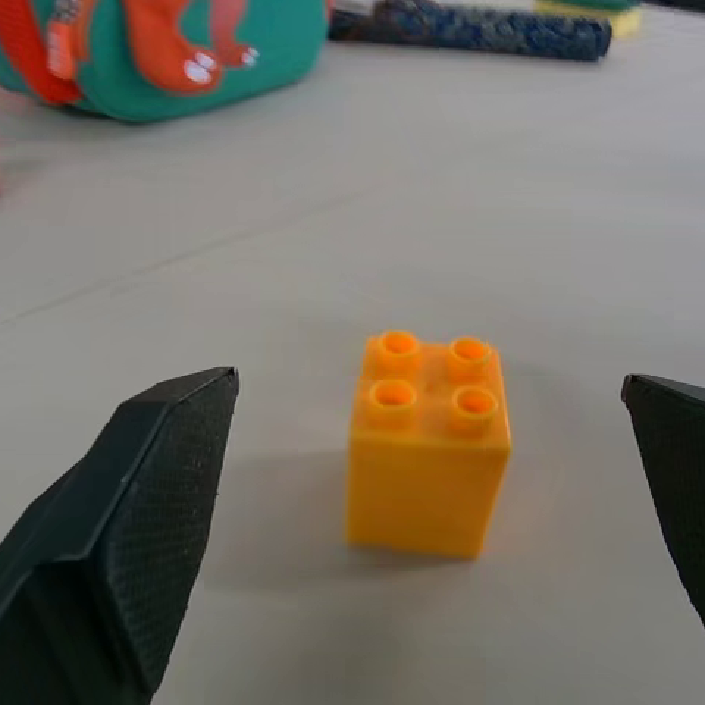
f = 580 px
Grasp planning: width of the orange-yellow cube? 3.0 cm
I want to know how far the orange-yellow cube is from the camera. 11.4 cm
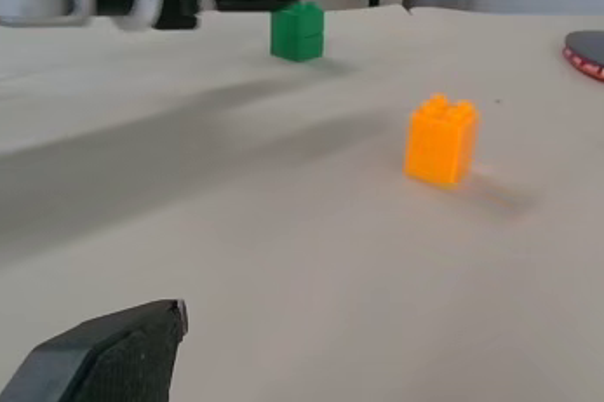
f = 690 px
I want to know how far the orange-yellow cube @ (442, 127) is from the camera. 37.8 cm
